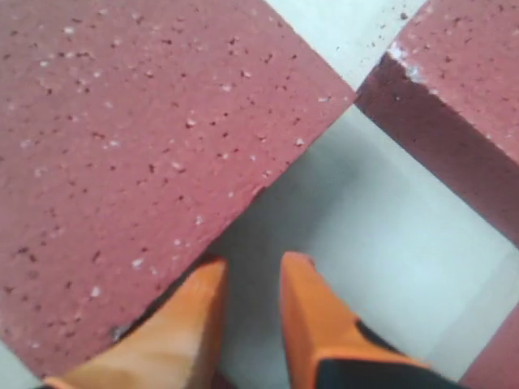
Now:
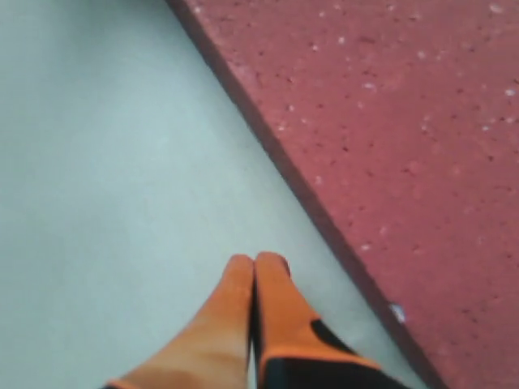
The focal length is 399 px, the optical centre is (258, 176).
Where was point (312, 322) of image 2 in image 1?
on the gripper
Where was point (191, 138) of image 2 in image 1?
out of view
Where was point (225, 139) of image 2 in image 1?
out of view
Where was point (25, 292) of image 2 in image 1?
out of view
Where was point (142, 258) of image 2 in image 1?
out of view
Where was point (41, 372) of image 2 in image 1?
out of view
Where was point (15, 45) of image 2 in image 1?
out of view
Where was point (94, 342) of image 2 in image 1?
out of view
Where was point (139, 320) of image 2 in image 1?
out of view
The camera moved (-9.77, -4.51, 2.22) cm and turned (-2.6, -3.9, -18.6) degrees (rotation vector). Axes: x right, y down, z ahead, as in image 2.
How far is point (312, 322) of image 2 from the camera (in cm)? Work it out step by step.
Same point in image 1: it moves with the camera, so can't triangulate
Depth by eye: about 8.0 cm
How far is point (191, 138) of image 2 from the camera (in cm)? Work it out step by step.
Same point in image 1: out of view, so can't triangulate
Depth by eye: about 16.1 cm
